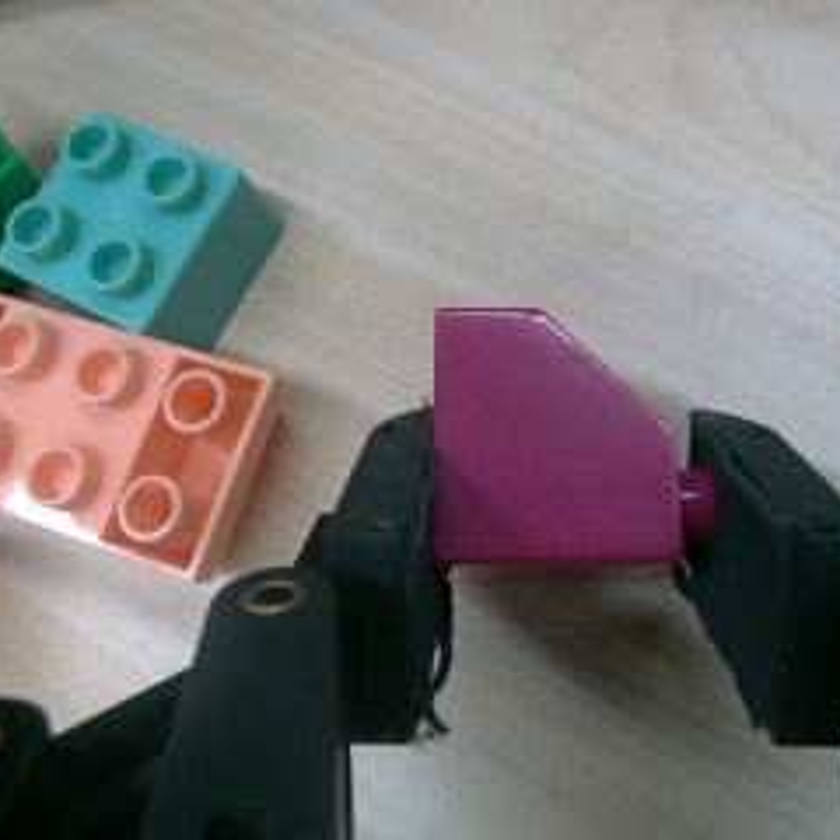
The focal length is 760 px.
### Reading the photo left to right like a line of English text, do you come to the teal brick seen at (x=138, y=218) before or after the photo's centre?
before

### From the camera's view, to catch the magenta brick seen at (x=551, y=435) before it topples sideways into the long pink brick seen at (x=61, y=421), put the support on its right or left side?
left

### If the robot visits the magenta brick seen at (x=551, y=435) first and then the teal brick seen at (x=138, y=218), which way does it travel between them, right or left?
left

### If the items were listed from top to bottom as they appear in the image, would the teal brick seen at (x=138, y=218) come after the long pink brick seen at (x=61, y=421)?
no

